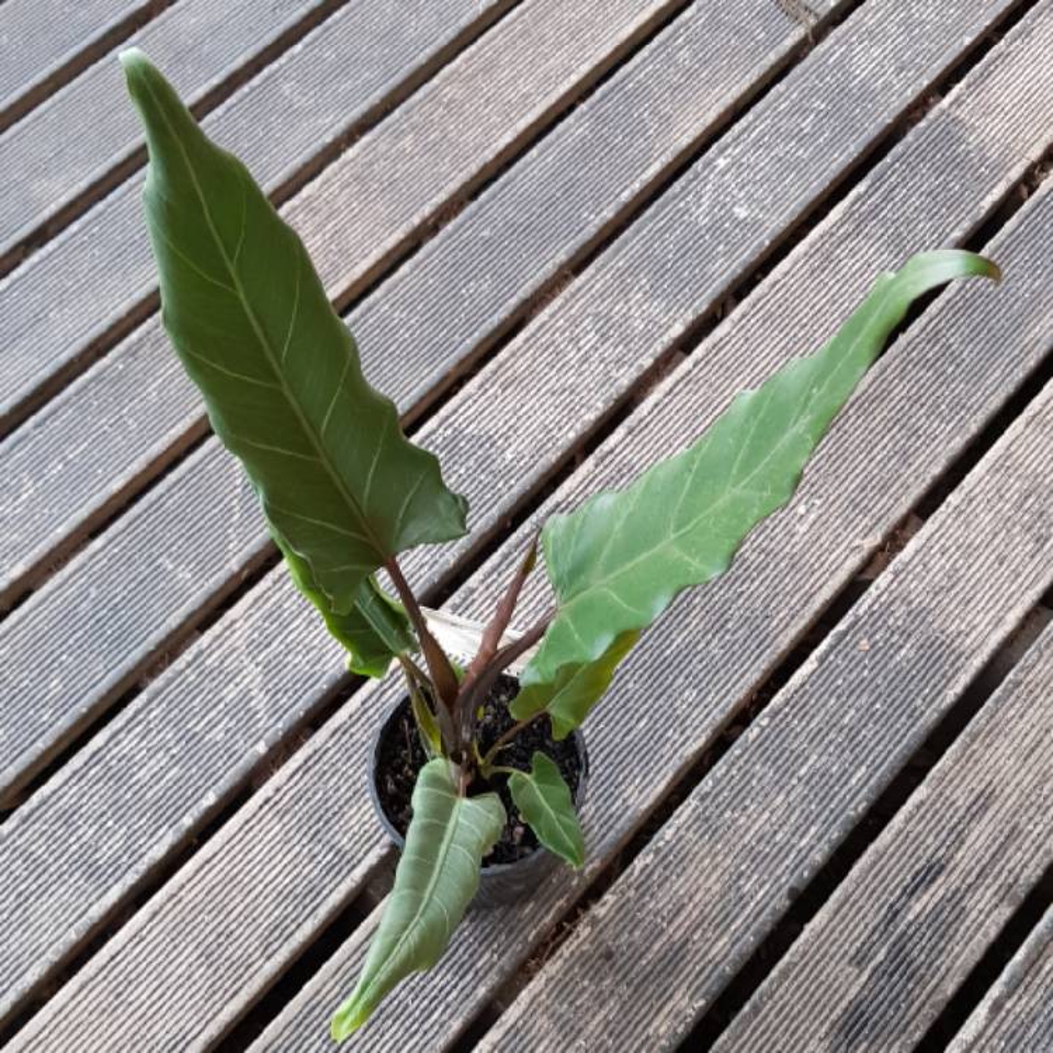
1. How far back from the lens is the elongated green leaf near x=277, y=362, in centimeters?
87.1 centimeters.
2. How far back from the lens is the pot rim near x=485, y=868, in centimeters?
114.7 centimeters.
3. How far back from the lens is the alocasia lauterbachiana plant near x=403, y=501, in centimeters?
95.9 centimeters.
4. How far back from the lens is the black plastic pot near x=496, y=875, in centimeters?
115.5 centimeters.
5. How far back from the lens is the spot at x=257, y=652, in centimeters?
132.8 centimeters.
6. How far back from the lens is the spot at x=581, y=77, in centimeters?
152.2 centimeters.
